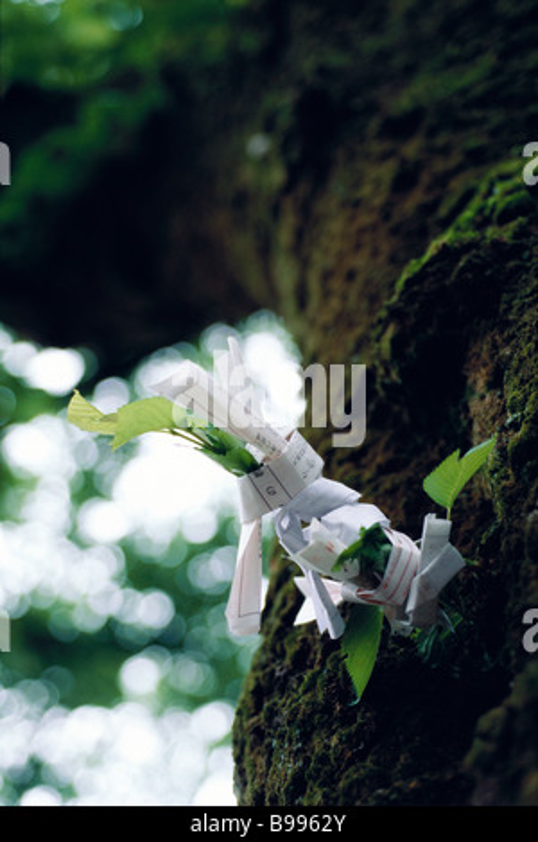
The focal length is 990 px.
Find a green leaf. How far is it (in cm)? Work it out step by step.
Pixel: (126, 419)
Edge pixels: (69, 419), (183, 419)
Size in the image = 183 - 69 = 114 px
Real size ~ 3.9 cm
Depth = focal length * real size / size in the image = 990 * 3.9 / 114 = 33.9 cm
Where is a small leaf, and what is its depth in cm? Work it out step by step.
Pixel: (363, 643)
Edge pixels: (357, 695), (366, 605)
Size in the image = sqrt((366 - 357)**2 + (695 - 605)**2) = 90 px
Real size ~ 3.2 cm
Depth = focal length * real size / size in the image = 990 * 3.2 / 90 = 35.2 cm
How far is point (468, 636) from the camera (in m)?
0.346
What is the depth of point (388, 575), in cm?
33.0
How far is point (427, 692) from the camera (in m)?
0.355
